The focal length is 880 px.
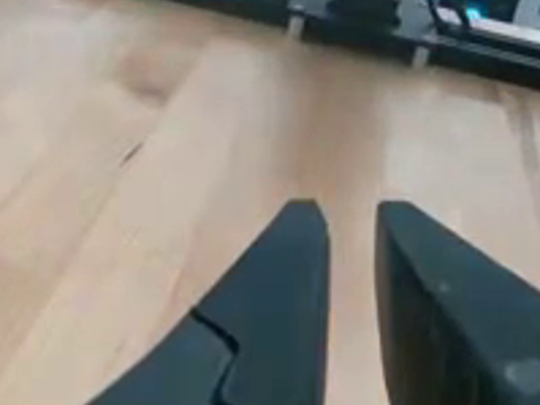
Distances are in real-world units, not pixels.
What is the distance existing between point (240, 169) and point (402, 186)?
10.1 cm

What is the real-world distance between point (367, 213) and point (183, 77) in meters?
0.184

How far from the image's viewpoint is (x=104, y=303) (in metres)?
0.377

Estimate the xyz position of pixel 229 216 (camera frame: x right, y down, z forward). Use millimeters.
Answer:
(-21, 6, 460)

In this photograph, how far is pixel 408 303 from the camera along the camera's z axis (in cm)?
8.7

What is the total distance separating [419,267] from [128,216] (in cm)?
36.4

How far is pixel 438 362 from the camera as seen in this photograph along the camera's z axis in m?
0.078

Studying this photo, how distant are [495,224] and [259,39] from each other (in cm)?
27.7

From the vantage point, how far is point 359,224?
1.580ft

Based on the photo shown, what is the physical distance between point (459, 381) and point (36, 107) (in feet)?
1.559

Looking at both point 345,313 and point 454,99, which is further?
point 454,99

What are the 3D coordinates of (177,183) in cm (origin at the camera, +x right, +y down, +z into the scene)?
(-5.0, -1.1, 47.6)

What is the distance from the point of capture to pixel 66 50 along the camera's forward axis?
0.599 metres

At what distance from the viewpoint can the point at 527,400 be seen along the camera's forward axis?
6.3 centimetres

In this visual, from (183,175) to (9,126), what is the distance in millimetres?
102

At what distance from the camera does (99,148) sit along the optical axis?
490 millimetres

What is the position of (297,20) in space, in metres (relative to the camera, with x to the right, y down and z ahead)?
(0.022, -0.152, 0.723)

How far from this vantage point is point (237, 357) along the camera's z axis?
6.9cm

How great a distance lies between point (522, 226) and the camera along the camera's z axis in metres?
0.520
